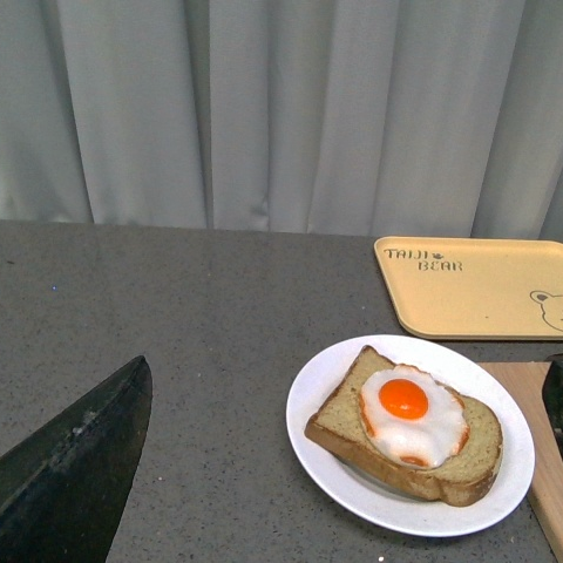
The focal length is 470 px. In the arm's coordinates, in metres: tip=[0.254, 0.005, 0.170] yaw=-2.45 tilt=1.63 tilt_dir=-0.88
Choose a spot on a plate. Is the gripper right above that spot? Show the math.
Plate: pixel (370, 499)
Going straight down, the gripper lands: below the picture
Offset right in the picture: about 0.046 m
Offset up in the picture: about 0.149 m
Picture right, in the arm's axes = (cos(yaw), sin(yaw)) = (cos(-2.45), sin(-2.45)) = (-0.770, -0.638)
Picture up, in the arm's axes = (-sin(yaw), cos(yaw)) = (0.638, -0.770)
Move = offset right * picture right + offset up * picture up = 0.046 * (-0.770, -0.638) + 0.149 * (0.638, -0.770) = (0.060, -0.144) m
Target = tip + move = (0.254, 0.005) + (0.060, -0.144) = (0.314, -0.139) m
Distance to move = sqrt(0.060^2 + (-0.144)^2) = 0.156 m
Lined up (within 0.02 m)? 0.156 >= 0.02, so no
